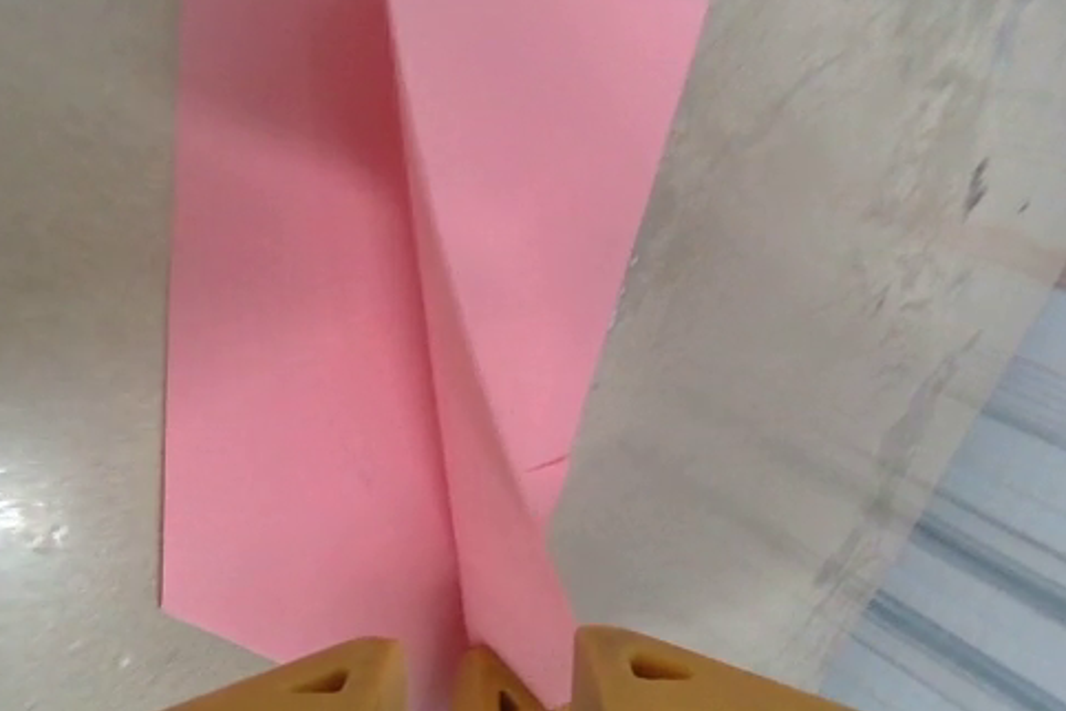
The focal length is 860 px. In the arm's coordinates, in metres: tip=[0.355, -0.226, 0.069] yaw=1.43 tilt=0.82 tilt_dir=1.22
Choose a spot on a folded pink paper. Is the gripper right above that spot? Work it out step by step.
Folded pink paper: at (310, 383)
Where the gripper would land: (219, 445)
Gap right in the picture ≈ 0.017 m
Gap up in the picture ≈ 0.004 m
Picture right, in the arm's axes = (cos(yaw), sin(yaw)) = (cos(1.43), sin(1.43)) = (0.140, 0.990)
Picture up, in the arm's axes = (-sin(yaw), cos(yaw)) = (-0.990, 0.140)
Move = gap right × picture right + gap up × picture up = 0.017 × (0.140, 0.990) + 0.004 × (-0.990, 0.140) = (-0.002, 0.017) m
Goal = tip + move = (0.355, -0.226) + (-0.002, 0.017) = (0.353, -0.209) m
Distance to move = √((-0.002)² + 0.017²) = 0.017 m
Lined up (within 0.02 m)? 0.017 < 0.02, so yes
